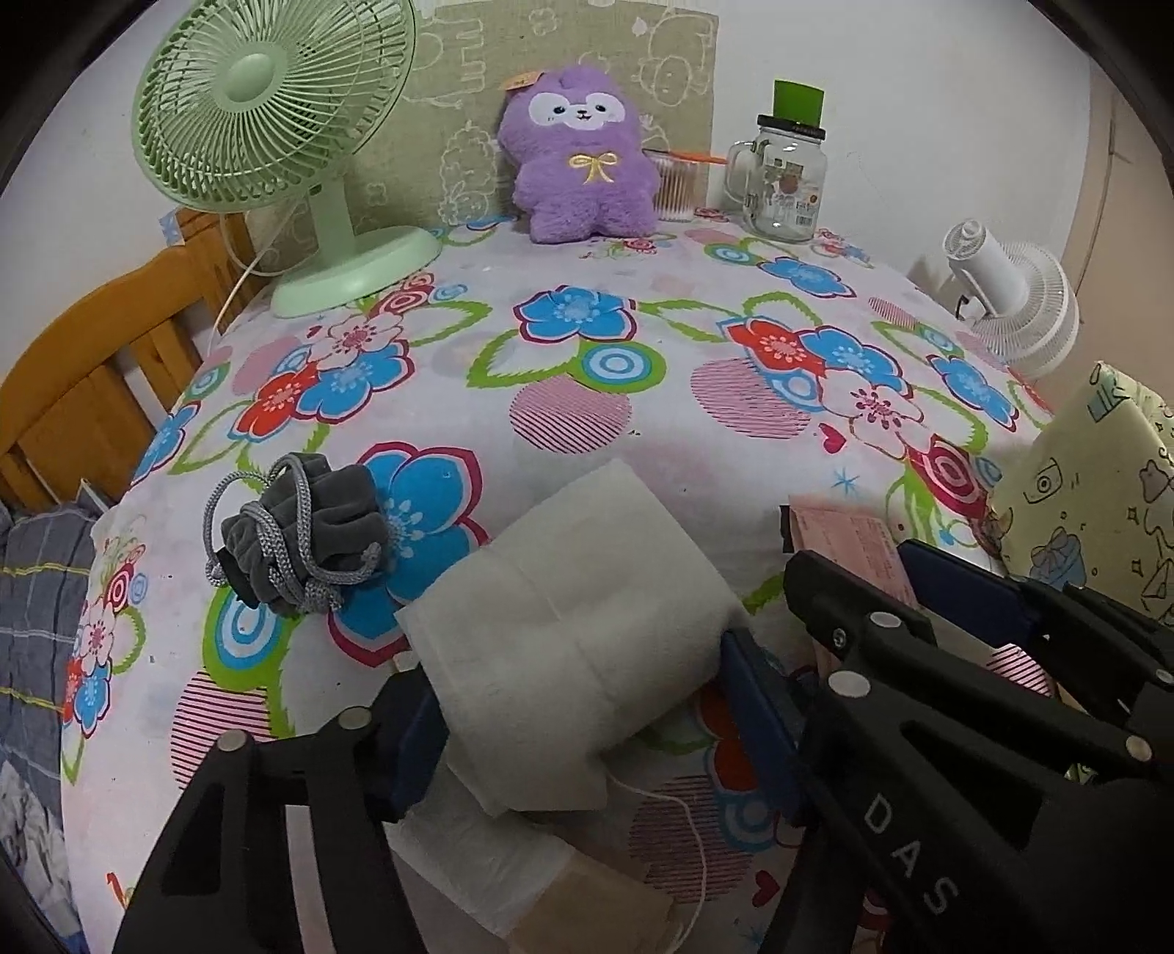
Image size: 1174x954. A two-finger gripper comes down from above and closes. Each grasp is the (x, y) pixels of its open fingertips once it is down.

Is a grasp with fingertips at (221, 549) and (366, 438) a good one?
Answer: No

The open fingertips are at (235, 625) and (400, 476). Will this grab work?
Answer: Yes

